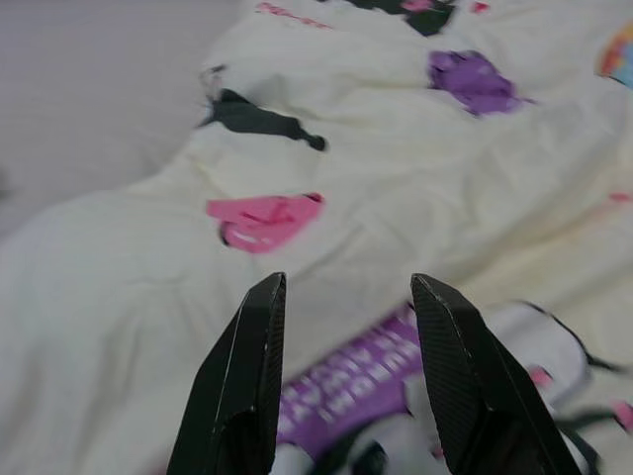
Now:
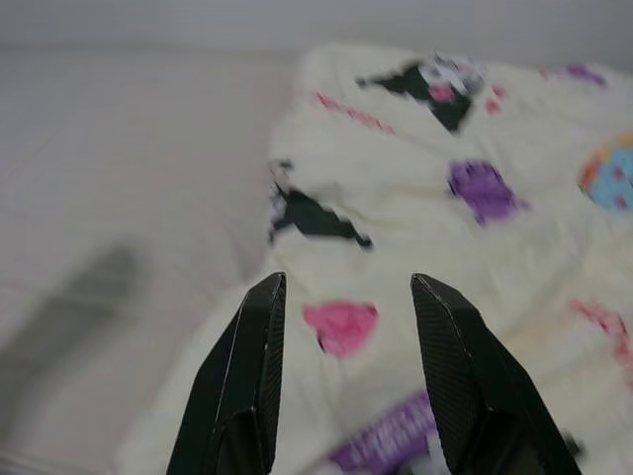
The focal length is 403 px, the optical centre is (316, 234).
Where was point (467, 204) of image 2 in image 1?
[454, 98]
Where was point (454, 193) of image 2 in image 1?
[437, 88]
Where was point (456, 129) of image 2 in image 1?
[436, 33]
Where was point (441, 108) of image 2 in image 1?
[417, 16]
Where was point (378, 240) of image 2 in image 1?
[335, 141]
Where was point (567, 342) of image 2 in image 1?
[620, 238]
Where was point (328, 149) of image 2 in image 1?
[274, 49]
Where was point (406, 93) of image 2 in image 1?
[375, 7]
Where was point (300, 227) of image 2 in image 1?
[228, 125]
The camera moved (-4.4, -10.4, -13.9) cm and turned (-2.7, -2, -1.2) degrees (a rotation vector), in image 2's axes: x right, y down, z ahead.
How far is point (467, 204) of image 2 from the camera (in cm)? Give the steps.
Same point in image 1: (454, 98)
Lens distortion: small
Corrected for the turn = (454, 98) rotated by (2.7, 2, 1.2) degrees = (476, 78)
Disparity in y = 78 - 204 = -126 px
Pixels from centre = 78 - 234 = -156 px
Depth = (focal length * move down - pixels from centre * move ahead) / disparity = (403 * (-10.4) - (-156) * (-13.9)) / (-126) = (-4191.2 - 2168.4) / (-126) = -6359.6 / (-126) = 50.5 cm
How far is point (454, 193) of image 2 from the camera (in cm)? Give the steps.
Same point in image 1: (437, 88)
Lens distortion: small
Corrected for the turn = (437, 88) rotated by (2.7, 2, 1.2) degrees = (458, 67)
Disparity in y = 67 - 193 = -126 px
Pixels from centre = 67 - 234 = -167 px
Depth = (focal length * move down - pixels from centre * move ahead) / disparity = (403 * (-10.4) - (-167) * (-13.9)) / (-126) = (-4191.2 - 2321.3) / (-126) = -6512.5 / (-126) = 51.7 cm
